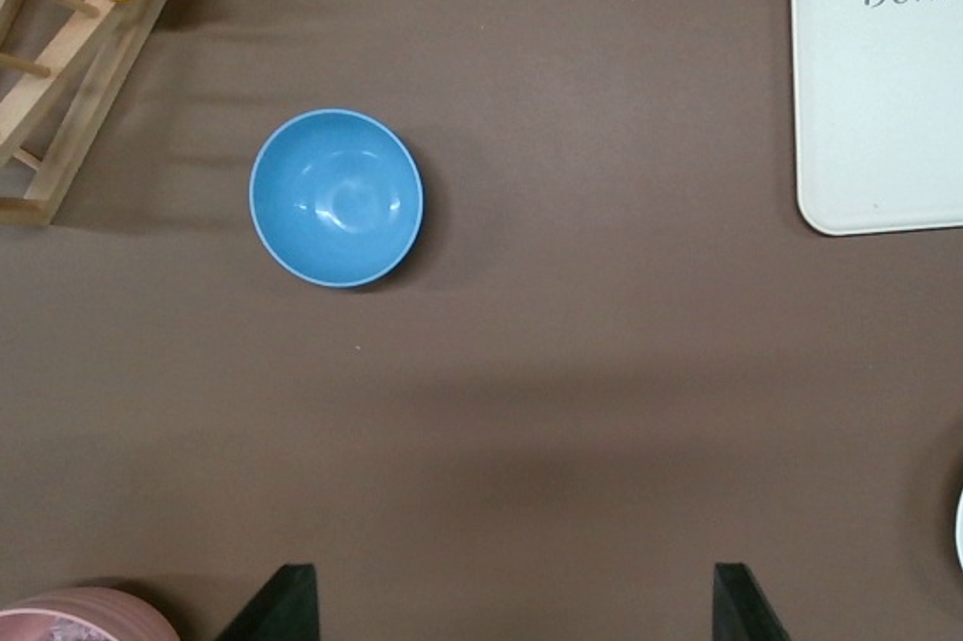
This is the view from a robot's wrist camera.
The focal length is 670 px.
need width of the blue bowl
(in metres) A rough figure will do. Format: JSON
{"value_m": 0.14}
